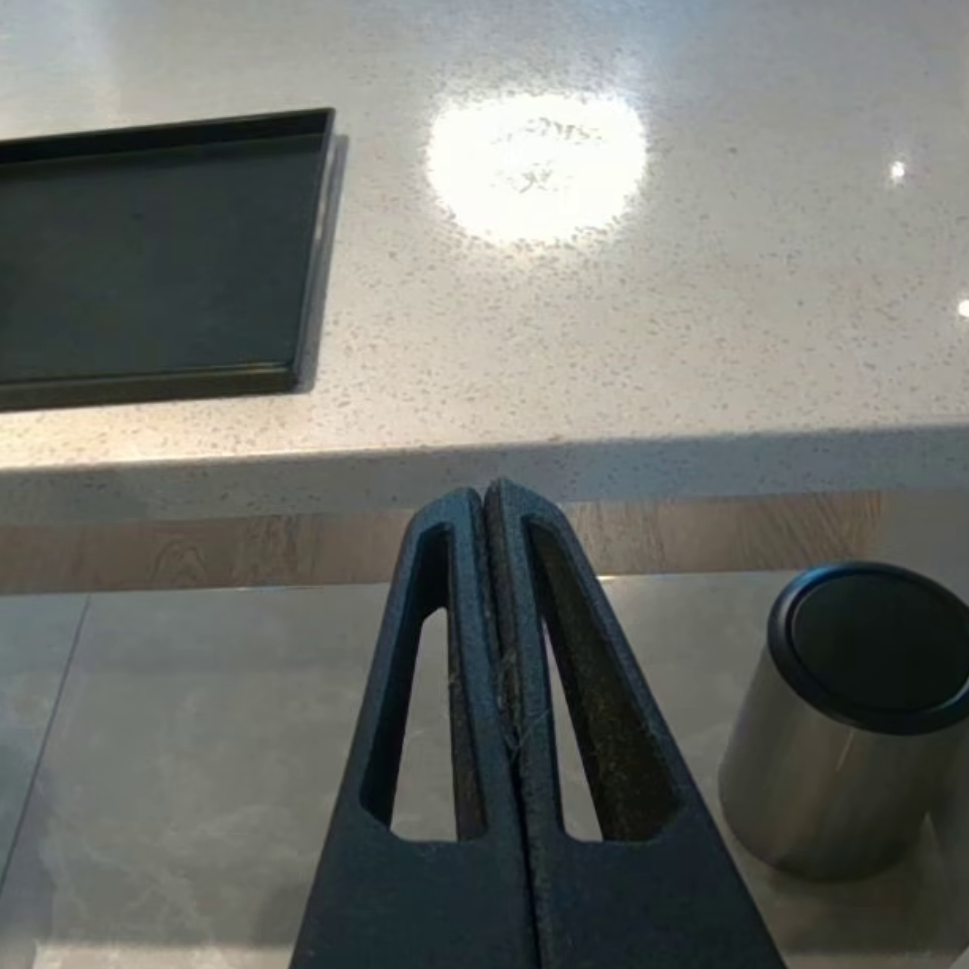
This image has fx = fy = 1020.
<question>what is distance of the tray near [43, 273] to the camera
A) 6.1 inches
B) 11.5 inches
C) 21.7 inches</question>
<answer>C</answer>
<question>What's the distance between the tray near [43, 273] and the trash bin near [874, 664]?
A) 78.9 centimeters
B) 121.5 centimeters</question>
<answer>A</answer>
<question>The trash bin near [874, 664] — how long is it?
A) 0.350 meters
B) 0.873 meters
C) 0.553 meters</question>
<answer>A</answer>
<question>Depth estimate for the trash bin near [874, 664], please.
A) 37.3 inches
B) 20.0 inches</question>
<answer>A</answer>
